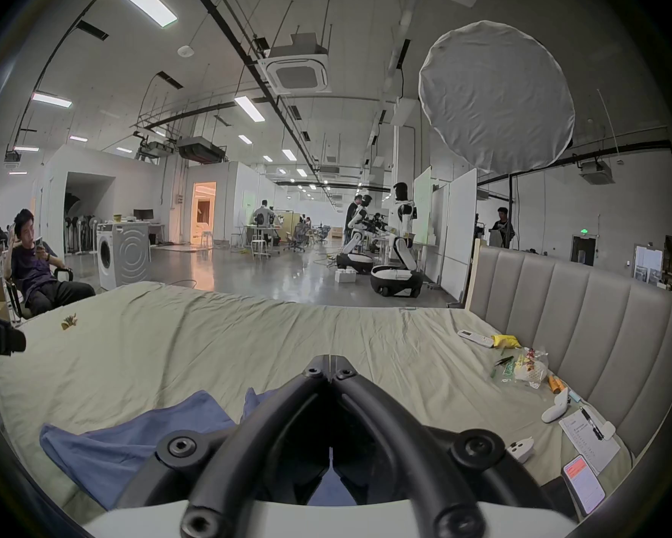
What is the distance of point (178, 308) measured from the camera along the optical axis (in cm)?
74.3

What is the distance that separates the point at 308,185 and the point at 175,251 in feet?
15.862

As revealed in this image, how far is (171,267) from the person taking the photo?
3.572 meters

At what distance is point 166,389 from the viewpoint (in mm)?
328

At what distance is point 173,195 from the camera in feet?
18.492

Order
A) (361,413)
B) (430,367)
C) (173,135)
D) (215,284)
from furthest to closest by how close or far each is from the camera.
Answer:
(173,135) → (215,284) → (430,367) → (361,413)

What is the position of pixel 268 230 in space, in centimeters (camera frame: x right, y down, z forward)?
(-191.4, -108.2, 583.7)

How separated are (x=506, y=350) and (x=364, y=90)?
6.623m

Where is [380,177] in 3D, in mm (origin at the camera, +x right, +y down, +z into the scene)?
(1581, -3197, 6990)

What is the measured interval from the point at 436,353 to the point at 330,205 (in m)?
6.967

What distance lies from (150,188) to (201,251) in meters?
3.341

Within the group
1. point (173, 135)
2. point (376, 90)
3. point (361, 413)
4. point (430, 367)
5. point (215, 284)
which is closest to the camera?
point (361, 413)

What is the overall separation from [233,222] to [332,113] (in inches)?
189.15

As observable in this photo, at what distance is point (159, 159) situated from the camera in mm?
5253

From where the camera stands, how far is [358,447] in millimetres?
66

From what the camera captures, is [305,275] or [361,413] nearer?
[361,413]

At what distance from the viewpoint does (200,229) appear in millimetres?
6438

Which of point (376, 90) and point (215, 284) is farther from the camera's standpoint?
point (376, 90)

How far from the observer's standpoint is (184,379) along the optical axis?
1.251 ft

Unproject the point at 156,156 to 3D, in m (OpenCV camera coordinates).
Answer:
(-6.242, -3.900, 5.062)

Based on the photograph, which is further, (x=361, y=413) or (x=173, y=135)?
(x=173, y=135)

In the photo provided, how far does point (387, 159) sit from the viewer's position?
6712 millimetres

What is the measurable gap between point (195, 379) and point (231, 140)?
27.082 ft
